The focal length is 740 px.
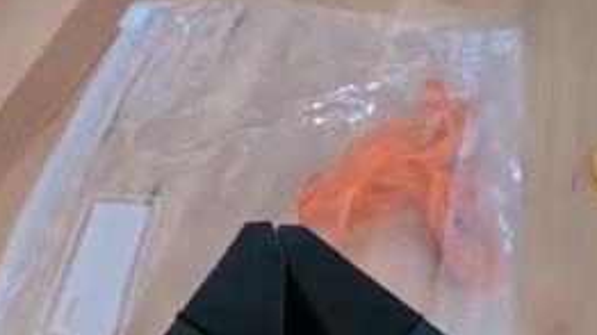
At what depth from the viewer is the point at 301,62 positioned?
28.3 centimetres

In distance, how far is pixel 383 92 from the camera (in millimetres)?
273

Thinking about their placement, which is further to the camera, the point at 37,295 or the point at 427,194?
the point at 427,194

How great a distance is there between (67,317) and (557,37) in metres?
0.203

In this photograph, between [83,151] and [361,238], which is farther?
[83,151]

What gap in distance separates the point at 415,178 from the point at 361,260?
36 millimetres

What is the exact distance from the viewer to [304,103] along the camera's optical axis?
0.270m

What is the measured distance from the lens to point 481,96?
271 mm

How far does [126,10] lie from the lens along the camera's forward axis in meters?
0.304

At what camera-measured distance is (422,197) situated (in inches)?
9.62

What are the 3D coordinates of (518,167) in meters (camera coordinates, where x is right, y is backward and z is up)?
(0.071, -0.251, 0.000)

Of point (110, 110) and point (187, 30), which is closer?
point (110, 110)

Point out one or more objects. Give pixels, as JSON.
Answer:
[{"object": "clear zip bag", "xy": [165, 151]}]

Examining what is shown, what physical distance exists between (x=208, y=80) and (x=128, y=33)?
1.78 inches

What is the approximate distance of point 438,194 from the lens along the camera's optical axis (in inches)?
9.64

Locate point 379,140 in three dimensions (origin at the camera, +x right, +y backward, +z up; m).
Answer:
(0.027, -0.259, 0.010)

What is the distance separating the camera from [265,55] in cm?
28.6
